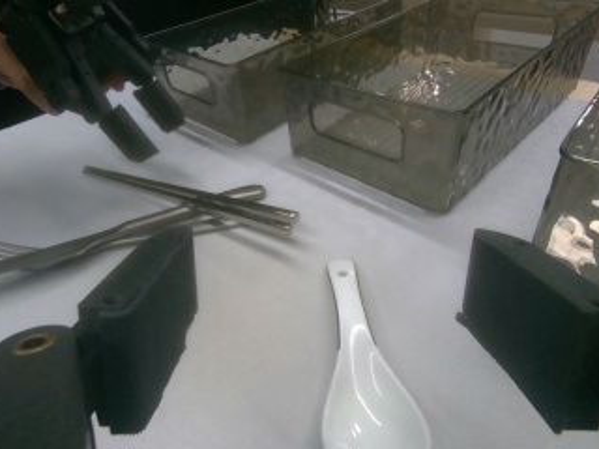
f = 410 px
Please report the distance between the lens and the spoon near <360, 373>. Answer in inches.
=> Roughly 7.7 in
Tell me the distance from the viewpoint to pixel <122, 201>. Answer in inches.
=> Roughly 13.2 in
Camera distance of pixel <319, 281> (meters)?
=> Roughly 0.249 m
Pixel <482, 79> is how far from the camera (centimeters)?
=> Roughly 43.8 cm
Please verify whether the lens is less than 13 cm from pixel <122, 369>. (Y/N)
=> Y
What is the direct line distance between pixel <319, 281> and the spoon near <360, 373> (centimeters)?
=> Roughly 6.8 cm
